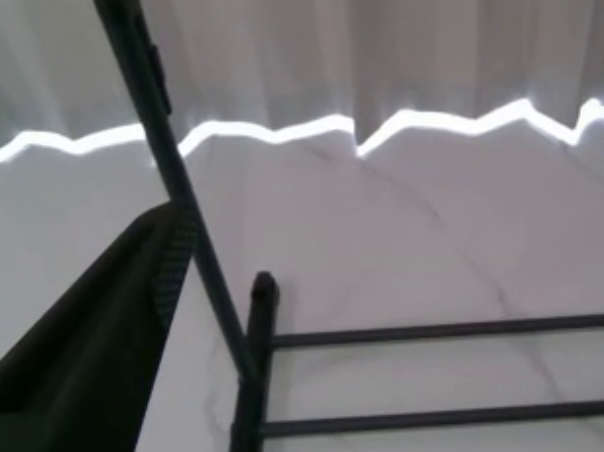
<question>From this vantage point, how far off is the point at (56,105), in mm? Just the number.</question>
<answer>1384</answer>
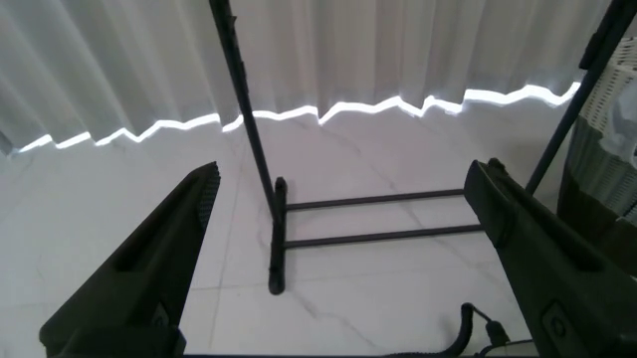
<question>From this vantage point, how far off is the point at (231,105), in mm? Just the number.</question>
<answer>1372</answer>
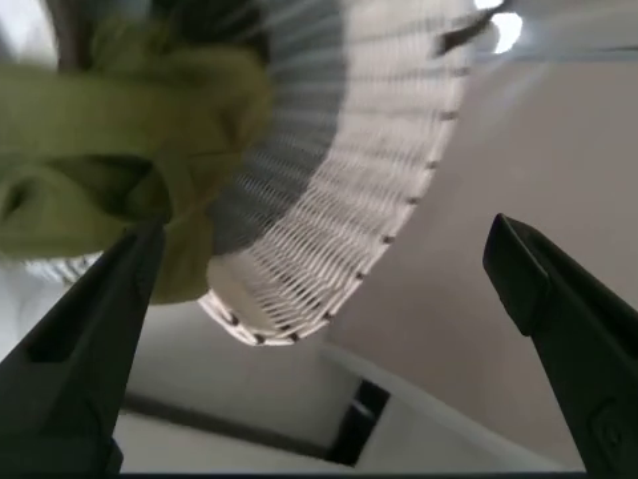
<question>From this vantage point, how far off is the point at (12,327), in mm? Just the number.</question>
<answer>613</answer>
